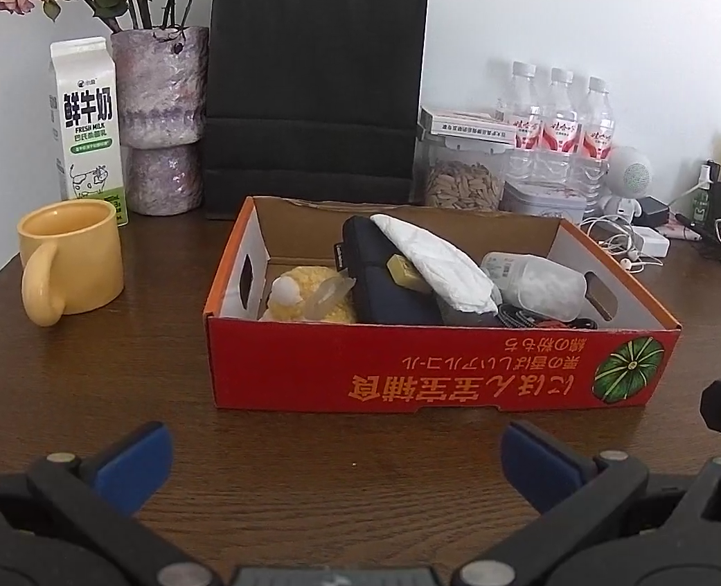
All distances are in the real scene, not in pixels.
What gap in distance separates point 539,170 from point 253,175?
0.400m

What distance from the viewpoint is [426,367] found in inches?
12.43

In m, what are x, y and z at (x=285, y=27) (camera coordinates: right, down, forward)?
(-0.085, -0.310, 0.544)

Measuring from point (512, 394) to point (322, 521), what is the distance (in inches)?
6.12

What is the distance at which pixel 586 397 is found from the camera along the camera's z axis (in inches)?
13.56

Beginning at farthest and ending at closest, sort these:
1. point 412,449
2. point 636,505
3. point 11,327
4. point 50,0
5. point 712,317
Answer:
point 712,317, point 50,0, point 11,327, point 412,449, point 636,505

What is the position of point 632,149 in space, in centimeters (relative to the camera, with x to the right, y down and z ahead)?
(42.4, -22.2, 70.5)

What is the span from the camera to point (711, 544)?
2.23 inches

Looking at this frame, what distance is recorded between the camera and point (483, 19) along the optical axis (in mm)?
646

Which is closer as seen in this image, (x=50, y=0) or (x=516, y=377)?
(x=516, y=377)

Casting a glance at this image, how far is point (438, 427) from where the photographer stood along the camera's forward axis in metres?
0.328

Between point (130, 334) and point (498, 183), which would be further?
point (498, 183)

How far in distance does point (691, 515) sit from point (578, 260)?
1.482ft

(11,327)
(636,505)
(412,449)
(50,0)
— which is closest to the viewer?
(636,505)

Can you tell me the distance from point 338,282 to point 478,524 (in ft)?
0.600

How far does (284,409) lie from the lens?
12.87 inches

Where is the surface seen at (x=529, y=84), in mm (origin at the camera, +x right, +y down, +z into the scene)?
(243, -297, 670)

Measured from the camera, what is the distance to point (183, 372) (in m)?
0.356

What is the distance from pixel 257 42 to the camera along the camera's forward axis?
54.8 cm

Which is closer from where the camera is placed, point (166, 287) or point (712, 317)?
point (166, 287)

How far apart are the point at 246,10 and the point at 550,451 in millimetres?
584

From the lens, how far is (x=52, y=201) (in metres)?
0.709

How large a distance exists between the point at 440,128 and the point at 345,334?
0.335 metres
